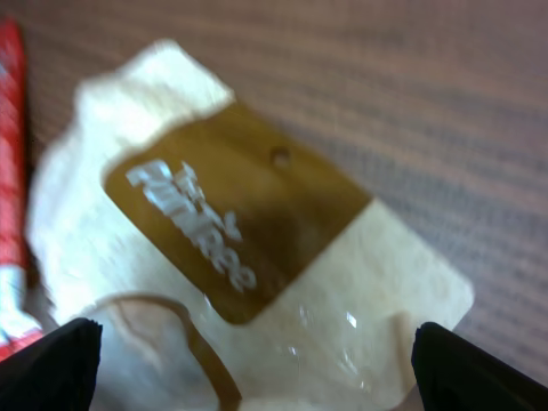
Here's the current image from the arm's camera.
Prompt: Please tell me the depth of the point at (26, 72) as seen from the camera.
Response: 16.8 centimeters

Prompt: depth of the point at (8, 182)
Response: 14.0 centimeters

Prompt: delta depth the point at (521, 319) vs the point at (381, 378)?
Response: 2.2 centimeters

Prompt: Which would the camera see as farther away: the point at (180, 300) or the point at (413, 186)?
Response: The point at (413, 186)

Prompt: i need the depth for the point at (384, 300)
Response: 11.3 centimeters

Prompt: How much is the distance from the point at (26, 72) to the point at (384, 300)?
Response: 18.4 centimeters

